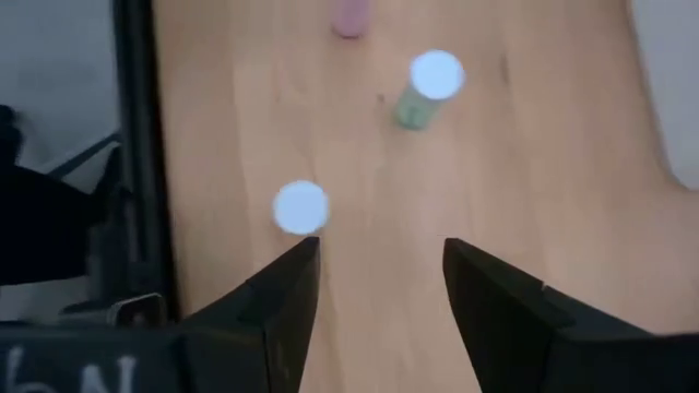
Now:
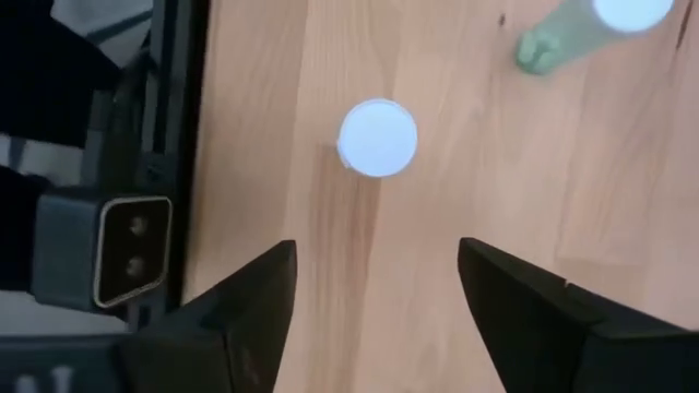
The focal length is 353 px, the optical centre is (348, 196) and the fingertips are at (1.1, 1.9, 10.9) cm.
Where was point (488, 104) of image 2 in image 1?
[388, 159]
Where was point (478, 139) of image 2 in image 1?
[389, 185]
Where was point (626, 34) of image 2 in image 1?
[444, 99]
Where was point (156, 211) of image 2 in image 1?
[150, 307]
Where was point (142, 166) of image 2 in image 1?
[132, 274]
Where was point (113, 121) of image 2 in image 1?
[106, 246]
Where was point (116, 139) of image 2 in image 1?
[110, 258]
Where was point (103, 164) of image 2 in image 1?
[104, 279]
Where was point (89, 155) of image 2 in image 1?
[93, 276]
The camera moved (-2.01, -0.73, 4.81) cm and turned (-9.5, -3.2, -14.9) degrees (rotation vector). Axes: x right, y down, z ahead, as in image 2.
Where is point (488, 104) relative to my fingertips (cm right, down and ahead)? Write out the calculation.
Match in image 1: (388, 159)
Lens distortion: small
With the camera's turn undone = (388, 159) rotated by (9.5, 3.2, 14.9) degrees = (426, 113)
Shift in x = 426 - 488 = -62 px
Pixels from centre = 426 - 348 = 78 px
Depth = (focal length · move right - pixels from centre · move ahead) / shift = (353 · (-2.01) - 78 · 4.81) / (-62) = (-709.53 - 375.18) / (-62) = -1084.71 / (-62) = 17.5 cm
Right of the camera = (x - centre x) · depth / focal length = (488 - 348) · 17.5 / 353 = 6.9 cm
Down from the camera = (y - centre y) · depth / focal length = (104 - 196) · 17.5 / 353 = -4.6 cm
From the fingertips = (right, down, depth) - fingertips = (6.9, -4.6, 17.5) - (1.1, 1.9, 10.9) = (5.8, -6.5, 6.6) cm
Between the fingers? no
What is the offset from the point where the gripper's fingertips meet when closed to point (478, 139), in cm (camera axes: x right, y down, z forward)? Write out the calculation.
Match in image 1: (389, 185)
Lens distortion: small
With the camera's turn undone = (389, 185) rotated by (9.5, 3.2, 14.9) degrees = (419, 140)
Shift in x = 419 - 478 = -59 px
Pixels from centre = 419 - 348 = 71 px
Depth = (focal length · move right - pixels from centre · move ahead) / shift = (353 · (-2.01) - 71 · 4.81) / (-59) = (-709.53 - 341.51) / (-59) = -1051.04 / (-59) = 17.8 cm
Right of the camera = (x - centre x) · depth / focal length = (478 - 348) · 17.8 / 353 = 6.6 cm
Down from the camera = (y - centre y) · depth / focal length = (139 - 196) · 17.8 / 353 = -2.9 cm
From the fingertips = (right, down, depth) - fingertips = (6.6, -2.9, 17.8) - (1.1, 1.9, 10.9) = (5.5, -4.8, 6.9) cm
Between the fingers? no
